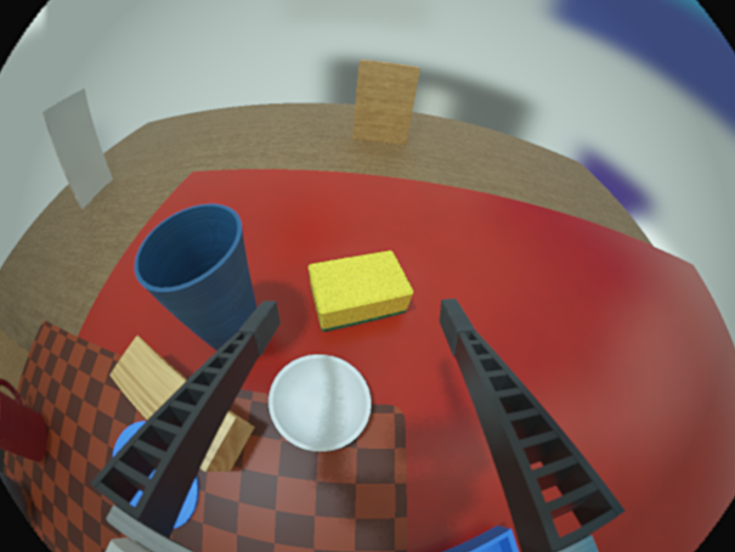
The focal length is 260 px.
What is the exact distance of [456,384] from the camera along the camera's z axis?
21.7 centimetres

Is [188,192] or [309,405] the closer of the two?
[309,405]

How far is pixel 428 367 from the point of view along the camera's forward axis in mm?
227

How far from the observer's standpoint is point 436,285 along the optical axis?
0.957ft

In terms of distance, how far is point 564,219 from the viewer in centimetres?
44.2

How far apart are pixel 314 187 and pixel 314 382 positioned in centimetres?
30.2

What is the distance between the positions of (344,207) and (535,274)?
0.955ft

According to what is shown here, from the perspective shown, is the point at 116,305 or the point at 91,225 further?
the point at 91,225

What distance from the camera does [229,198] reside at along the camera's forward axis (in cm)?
36.6

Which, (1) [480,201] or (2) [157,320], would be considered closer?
(2) [157,320]

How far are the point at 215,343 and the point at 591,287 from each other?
1.656ft

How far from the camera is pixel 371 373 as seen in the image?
220mm

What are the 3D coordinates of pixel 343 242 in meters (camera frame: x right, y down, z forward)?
(-0.030, -0.041, 0.322)

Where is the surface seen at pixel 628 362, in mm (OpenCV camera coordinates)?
(375, 126, 230)

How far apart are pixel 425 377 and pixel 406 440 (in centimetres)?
6.0

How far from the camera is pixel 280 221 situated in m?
0.338

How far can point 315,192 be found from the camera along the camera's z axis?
1.276 feet
